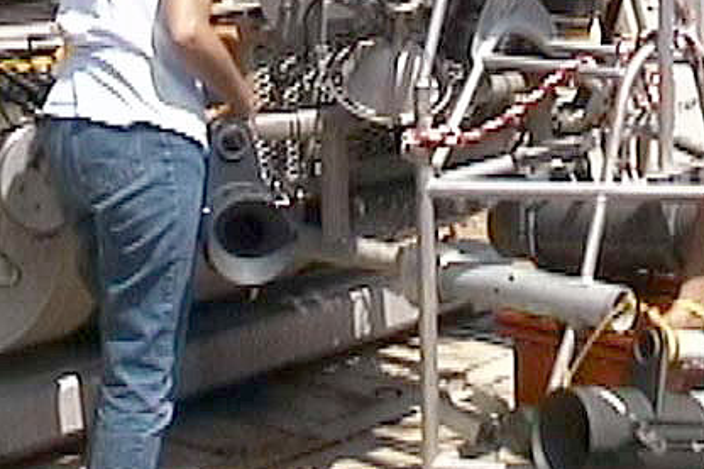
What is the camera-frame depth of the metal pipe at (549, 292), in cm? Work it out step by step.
Edges: (438, 272), (634, 314)
Real size across the line of sight ≈ 39.7 cm
Apparent size = √((634 - 438)² + (314 - 272)²) = 200 px
Focal length ≈ 2180 px
Distance from the camera = focal length × real size / apparent size = 2180 × 39.7 / 200 = 432.7 cm
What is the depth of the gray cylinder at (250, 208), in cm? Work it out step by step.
Edges: (249, 130), (236, 286)
Real size across the line of sight ≈ 35.4 cm
Apparent size = √((249 - 236)² + (286 - 130)²) = 157 px
Distance from the camera = focal length × real size / apparent size = 2180 × 35.4 / 157 = 491.5 cm
